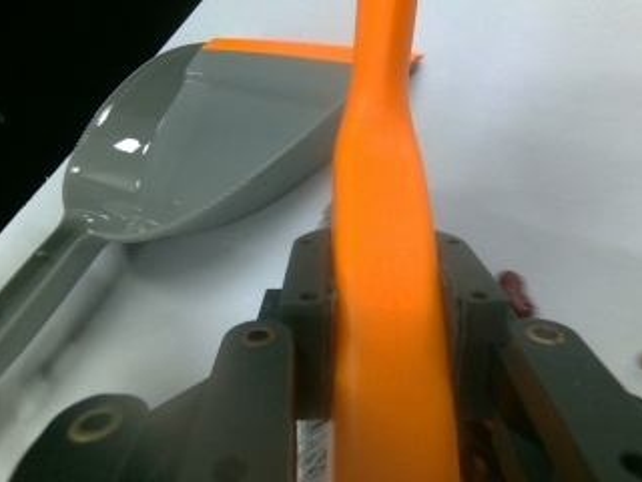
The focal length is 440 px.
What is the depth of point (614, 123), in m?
0.139
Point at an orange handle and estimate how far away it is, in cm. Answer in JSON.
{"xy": [394, 436], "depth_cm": 7.1}
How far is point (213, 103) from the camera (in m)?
0.263
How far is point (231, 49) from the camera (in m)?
0.280
